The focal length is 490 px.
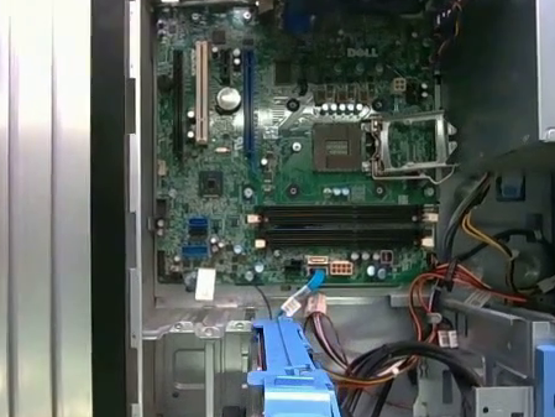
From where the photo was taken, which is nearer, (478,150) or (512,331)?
(512,331)

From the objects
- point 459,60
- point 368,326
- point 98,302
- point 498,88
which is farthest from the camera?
point 368,326

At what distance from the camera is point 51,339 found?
1.402 ft

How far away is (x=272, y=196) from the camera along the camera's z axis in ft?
1.42

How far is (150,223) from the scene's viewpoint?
1.338ft

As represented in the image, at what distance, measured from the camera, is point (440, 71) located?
446mm

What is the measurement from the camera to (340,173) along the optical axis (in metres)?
0.44

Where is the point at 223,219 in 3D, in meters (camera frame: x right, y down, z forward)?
(-0.048, 0.010, 0.427)

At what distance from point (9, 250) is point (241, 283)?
0.708 ft

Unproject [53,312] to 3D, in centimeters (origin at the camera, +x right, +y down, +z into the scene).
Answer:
(-20.4, 9.4, 43.0)

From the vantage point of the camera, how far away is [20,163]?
17.32 inches

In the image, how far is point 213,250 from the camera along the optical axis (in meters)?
0.42

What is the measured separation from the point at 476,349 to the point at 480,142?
0.501 feet

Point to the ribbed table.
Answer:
(20, 184)

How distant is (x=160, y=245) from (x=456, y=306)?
0.25 metres

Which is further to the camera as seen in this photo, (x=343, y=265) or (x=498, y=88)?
(x=343, y=265)

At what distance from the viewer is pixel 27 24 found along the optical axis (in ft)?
1.48

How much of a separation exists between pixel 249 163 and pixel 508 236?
243mm
